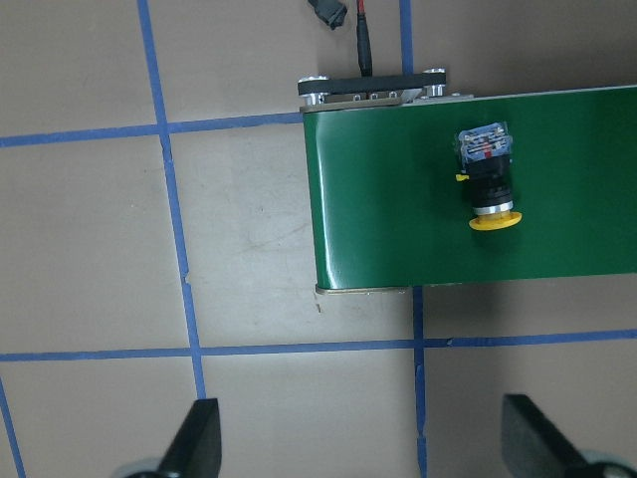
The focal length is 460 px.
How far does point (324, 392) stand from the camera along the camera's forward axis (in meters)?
0.505

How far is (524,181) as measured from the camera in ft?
1.215

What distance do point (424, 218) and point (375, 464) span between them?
0.306m

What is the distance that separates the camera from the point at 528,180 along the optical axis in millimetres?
370

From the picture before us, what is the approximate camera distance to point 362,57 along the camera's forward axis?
41.5cm

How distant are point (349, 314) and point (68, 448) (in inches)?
14.88

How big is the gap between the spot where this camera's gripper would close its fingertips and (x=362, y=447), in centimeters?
39.9

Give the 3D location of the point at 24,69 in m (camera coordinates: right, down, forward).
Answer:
(-0.289, -0.167, 0.447)

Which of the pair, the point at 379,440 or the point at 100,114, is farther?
the point at 379,440

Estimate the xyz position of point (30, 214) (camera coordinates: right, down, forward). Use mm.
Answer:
(-304, -27, 482)

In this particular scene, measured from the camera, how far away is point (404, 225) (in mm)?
384

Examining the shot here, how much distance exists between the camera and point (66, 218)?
0.480 meters

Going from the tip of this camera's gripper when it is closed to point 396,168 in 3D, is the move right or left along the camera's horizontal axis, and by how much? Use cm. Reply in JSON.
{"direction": "right", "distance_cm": 4.9}

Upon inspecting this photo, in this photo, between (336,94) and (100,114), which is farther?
(100,114)

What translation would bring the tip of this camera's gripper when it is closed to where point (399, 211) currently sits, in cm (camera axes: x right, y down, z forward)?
(5.3, -8.2, 22.2)

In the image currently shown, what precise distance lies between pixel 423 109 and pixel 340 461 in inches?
15.49

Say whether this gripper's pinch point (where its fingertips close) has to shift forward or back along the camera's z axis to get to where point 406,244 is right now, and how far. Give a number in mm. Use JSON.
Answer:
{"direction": "forward", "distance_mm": 227}

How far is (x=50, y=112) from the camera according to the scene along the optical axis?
455mm

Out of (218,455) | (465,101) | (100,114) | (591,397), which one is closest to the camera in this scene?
(218,455)

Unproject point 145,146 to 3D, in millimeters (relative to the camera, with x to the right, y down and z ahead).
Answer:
(-173, -93, 457)

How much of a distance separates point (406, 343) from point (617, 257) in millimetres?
209

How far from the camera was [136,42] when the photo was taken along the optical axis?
0.434 meters

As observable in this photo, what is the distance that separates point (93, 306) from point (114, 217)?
104 mm

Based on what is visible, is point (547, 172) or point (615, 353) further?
point (615, 353)

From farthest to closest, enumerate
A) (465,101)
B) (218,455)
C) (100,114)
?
(100,114)
(465,101)
(218,455)

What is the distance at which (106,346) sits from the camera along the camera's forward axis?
0.511 meters

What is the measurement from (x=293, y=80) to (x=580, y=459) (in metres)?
0.390
